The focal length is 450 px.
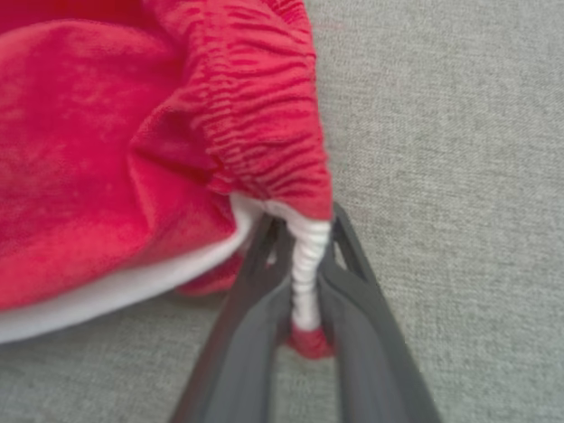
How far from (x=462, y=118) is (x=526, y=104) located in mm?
25

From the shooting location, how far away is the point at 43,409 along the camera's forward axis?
4.20 inches

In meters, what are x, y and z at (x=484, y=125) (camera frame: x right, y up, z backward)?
(0.067, 0.029, -0.145)

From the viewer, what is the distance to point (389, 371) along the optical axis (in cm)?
6.4

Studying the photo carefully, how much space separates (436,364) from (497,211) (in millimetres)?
49

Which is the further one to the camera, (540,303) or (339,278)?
(540,303)

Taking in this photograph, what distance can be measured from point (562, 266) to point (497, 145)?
1.64 inches

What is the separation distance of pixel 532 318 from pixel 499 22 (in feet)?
0.413

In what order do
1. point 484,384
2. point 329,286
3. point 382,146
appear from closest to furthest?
point 329,286, point 484,384, point 382,146

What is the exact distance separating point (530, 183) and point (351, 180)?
5.4 centimetres

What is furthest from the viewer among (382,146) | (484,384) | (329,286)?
(382,146)

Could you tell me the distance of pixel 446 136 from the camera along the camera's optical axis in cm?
14.2

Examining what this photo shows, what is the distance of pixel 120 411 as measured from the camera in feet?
0.348

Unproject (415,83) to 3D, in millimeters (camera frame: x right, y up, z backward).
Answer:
(47, 45, -155)

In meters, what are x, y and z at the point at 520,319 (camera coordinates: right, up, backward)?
(0.059, -0.027, -0.113)

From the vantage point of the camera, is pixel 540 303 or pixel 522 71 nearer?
pixel 540 303

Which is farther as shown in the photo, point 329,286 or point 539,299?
point 539,299

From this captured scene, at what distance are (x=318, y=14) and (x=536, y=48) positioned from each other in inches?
3.40

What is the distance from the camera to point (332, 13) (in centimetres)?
17.7

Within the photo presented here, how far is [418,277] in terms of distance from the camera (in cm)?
11.9

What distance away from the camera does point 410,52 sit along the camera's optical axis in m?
0.164

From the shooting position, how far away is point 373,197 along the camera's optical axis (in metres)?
0.131

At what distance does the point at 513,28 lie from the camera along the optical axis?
174 mm
